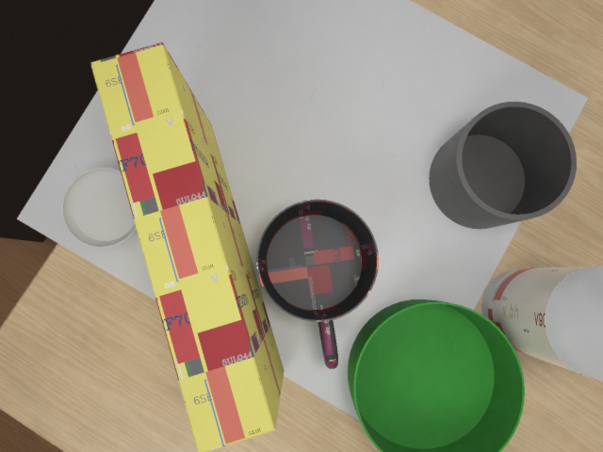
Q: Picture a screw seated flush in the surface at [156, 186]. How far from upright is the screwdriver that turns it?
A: About 0 deg
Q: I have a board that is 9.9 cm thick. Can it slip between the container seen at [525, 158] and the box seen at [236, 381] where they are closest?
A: Yes
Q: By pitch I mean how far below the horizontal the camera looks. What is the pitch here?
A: About 85 deg
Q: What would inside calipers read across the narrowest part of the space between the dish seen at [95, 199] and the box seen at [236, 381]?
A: About 3.1 cm
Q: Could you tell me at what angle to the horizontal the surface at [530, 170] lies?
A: About 90 deg
